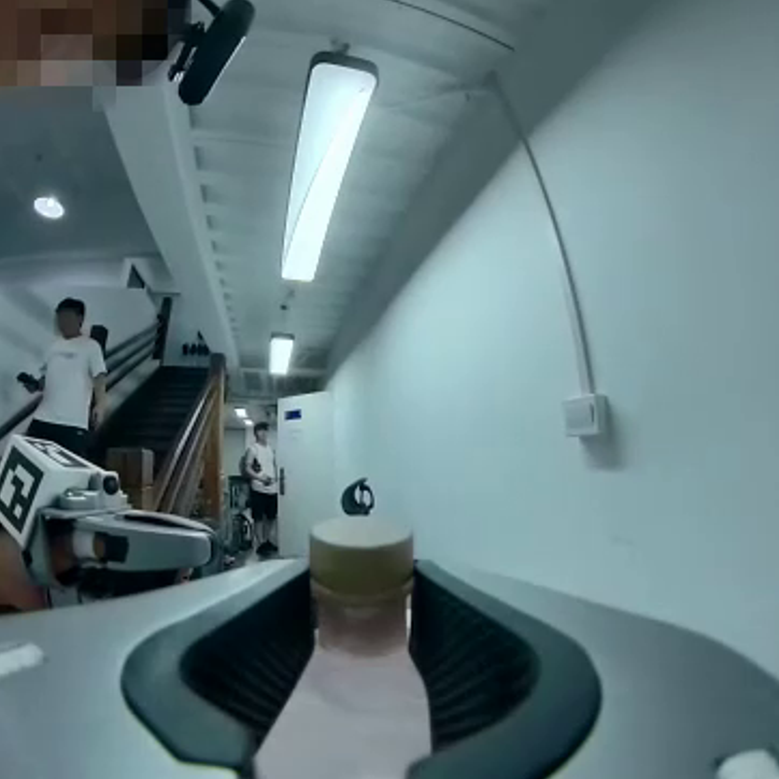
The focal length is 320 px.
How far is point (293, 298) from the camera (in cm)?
275.0
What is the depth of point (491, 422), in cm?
102.6
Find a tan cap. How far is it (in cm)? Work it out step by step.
Location: (362, 556)
Edges: (310, 560), (412, 560)
Size in the image = 412 - 310 = 102 px
Real size ~ 3.0 cm
Distance from the camera = focal length * real size / size in the image = 320 * 3.0 / 102 = 9.4 cm
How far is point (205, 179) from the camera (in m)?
1.39
